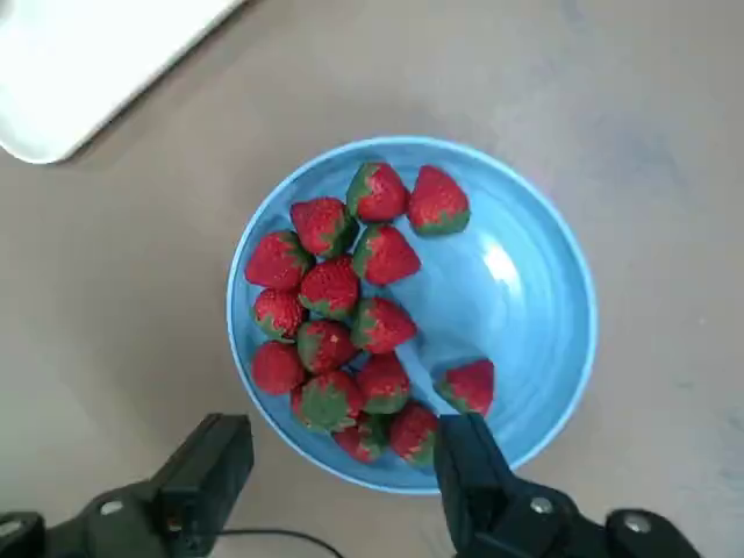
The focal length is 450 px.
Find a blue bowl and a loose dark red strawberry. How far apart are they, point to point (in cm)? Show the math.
Blue bowl: pixel (529, 303), depth ≈ 24.4 cm
Loose dark red strawberry: pixel (467, 385), depth ≈ 23.7 cm
Gap in the image plane ≈ 5.5 cm
Depth gap = 24.4 − 23.7 = 0.7 cm
Straight-line distance = √(gap in the image plane² + depth gap²) = √(5.5² + 0.7²) = 5.5 cm
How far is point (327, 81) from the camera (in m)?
0.24
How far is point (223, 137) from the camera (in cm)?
26.3
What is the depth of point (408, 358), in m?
0.26
